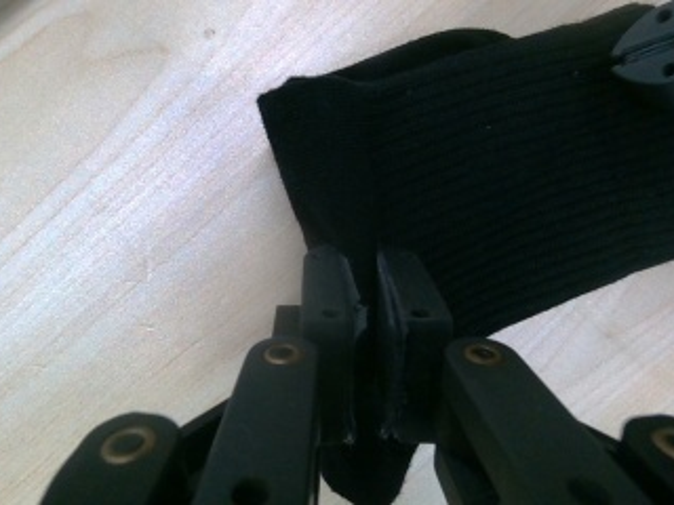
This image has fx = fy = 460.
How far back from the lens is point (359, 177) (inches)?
4 in
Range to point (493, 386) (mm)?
64 mm
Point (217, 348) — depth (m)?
0.14 m
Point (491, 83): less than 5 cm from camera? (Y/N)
N
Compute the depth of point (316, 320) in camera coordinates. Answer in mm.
74 mm
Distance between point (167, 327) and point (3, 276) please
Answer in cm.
5 cm
